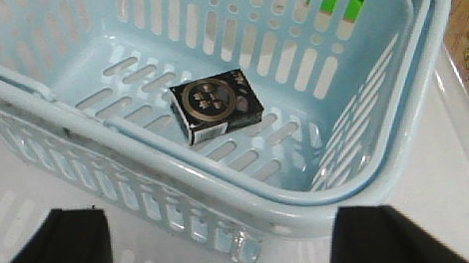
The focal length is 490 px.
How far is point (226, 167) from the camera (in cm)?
23.2
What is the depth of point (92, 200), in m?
0.416
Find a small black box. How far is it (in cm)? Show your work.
Position in the image: (212, 106)
Edges: (177, 117), (252, 92)
Apparent size = sqrt((252 - 177)**2 + (117 - 92)**2) = 79 px
Real size ~ 7.3 cm
Depth = focal length * real size / apparent size = 490 * 7.3 / 79 = 45.3 cm
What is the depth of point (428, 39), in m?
0.288
